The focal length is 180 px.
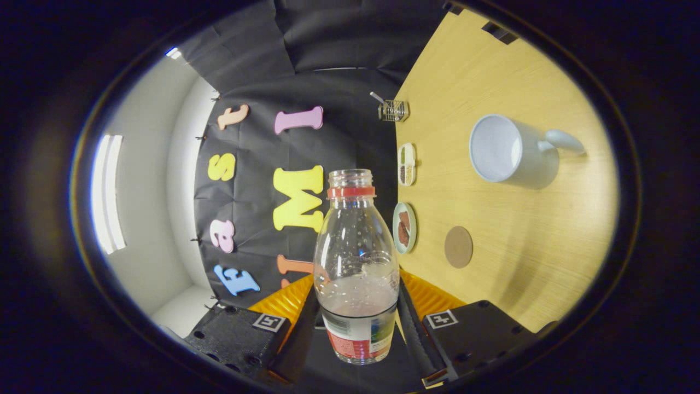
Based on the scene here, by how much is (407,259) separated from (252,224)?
2.650 ft

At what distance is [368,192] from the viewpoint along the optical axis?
0.335 feet

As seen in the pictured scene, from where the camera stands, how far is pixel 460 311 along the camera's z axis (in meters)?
0.064

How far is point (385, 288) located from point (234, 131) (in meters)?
1.250

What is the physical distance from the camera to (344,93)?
836mm

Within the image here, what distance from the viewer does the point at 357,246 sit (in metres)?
0.095

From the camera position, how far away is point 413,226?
0.534m

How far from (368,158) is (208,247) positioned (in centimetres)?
122.7

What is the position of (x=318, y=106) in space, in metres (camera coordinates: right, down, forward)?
(-0.210, -0.616, 0.837)

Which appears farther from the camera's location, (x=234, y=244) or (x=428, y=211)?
(x=234, y=244)

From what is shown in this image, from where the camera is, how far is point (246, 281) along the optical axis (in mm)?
870

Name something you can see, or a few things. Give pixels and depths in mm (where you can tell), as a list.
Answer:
- cup (506, 150)
- uncapped bottle (356, 257): 93 mm

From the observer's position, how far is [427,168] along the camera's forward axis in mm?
490

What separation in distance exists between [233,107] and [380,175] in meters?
1.148

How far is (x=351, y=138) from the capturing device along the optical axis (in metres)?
0.839

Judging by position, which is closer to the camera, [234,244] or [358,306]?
[358,306]

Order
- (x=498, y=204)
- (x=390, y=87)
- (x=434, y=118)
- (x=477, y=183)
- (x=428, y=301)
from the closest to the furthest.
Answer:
(x=428, y=301) < (x=498, y=204) < (x=477, y=183) < (x=434, y=118) < (x=390, y=87)

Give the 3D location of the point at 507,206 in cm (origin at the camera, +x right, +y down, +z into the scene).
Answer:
(22.2, 0.5, 19.5)
